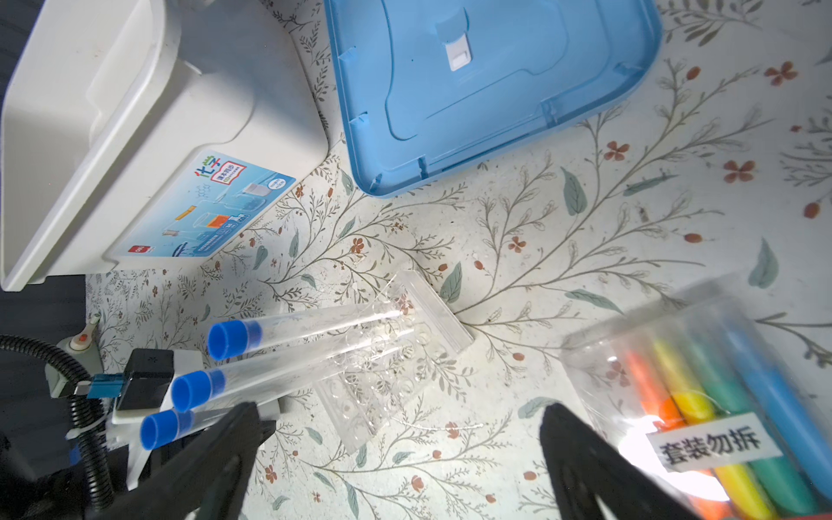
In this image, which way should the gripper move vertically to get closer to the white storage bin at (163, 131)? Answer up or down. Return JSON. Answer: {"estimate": "up"}
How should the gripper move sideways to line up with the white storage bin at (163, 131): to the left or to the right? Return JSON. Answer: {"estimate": "left"}
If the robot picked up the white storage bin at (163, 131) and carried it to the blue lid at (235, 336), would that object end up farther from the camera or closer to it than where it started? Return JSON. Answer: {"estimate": "closer"}
